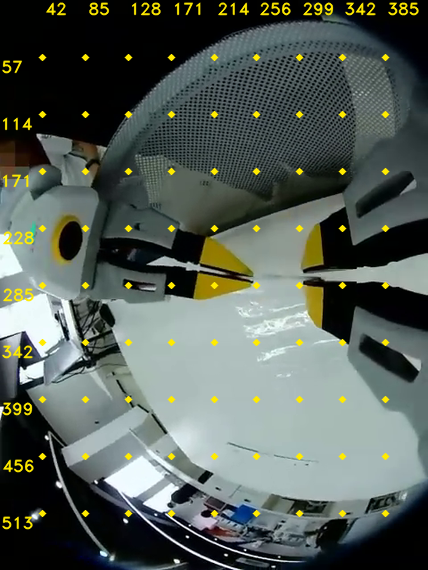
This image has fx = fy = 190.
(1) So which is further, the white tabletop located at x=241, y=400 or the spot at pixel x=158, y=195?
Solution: white tabletop located at x=241, y=400
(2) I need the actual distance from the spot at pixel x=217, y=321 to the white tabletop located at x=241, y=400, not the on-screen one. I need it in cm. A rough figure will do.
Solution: 19
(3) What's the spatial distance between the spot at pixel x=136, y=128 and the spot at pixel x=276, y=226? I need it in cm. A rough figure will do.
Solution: 20
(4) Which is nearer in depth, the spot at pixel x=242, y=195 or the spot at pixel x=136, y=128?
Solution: spot at pixel x=136, y=128
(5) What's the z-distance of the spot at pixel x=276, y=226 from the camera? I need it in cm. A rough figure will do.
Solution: 22
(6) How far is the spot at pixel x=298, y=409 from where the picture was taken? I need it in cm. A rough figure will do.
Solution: 27
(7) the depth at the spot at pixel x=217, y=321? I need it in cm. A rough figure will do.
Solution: 32
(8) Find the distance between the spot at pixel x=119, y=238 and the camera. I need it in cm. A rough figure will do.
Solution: 14
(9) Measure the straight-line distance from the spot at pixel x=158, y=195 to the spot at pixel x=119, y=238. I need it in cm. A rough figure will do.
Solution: 12
